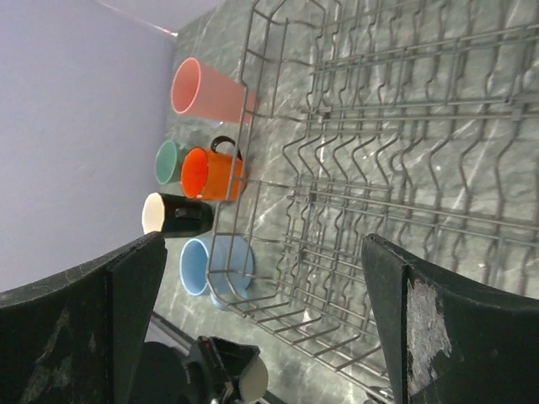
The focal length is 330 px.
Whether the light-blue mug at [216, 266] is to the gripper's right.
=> No.
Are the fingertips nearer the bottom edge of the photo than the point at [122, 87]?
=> Yes.
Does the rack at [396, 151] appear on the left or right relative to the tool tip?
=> Right.
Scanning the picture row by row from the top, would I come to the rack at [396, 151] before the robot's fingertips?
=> Yes.
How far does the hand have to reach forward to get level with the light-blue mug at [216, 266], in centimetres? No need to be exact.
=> 16 centimetres.
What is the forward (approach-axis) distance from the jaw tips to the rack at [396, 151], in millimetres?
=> 213 millimetres.
